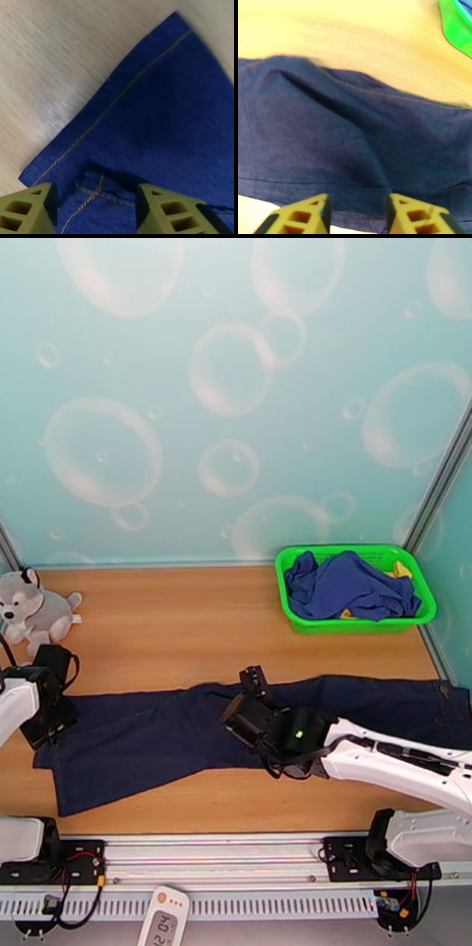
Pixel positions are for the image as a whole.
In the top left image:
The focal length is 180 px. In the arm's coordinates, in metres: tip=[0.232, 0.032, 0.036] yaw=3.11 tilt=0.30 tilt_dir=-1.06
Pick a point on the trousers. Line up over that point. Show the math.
Trousers: pixel (178, 117)
Where the gripper would land: (108, 165)
Gap right in the picture: about 0.043 m
Gap up in the picture: about 0.035 m
Picture right, in the arm's axes = (cos(yaw), sin(yaw)) = (cos(3.11), sin(3.11)) = (-1.000, 0.032)
Picture up, in the arm's axes = (-sin(yaw), cos(yaw)) = (-0.032, -1.000)
Move = gap right * picture right + gap up * picture up = 0.043 * (-1.000, 0.032) + 0.035 * (-0.032, -1.000) = (-0.044, -0.034) m
Target = tip + move = (0.232, 0.032) + (-0.044, -0.034) = (0.188, -0.002) m
Distance to move = sqrt((-0.044)^2 + (-0.034)^2) = 0.056 m
Already lined up (within 0.02 m)? 0.056 >= 0.02, so no
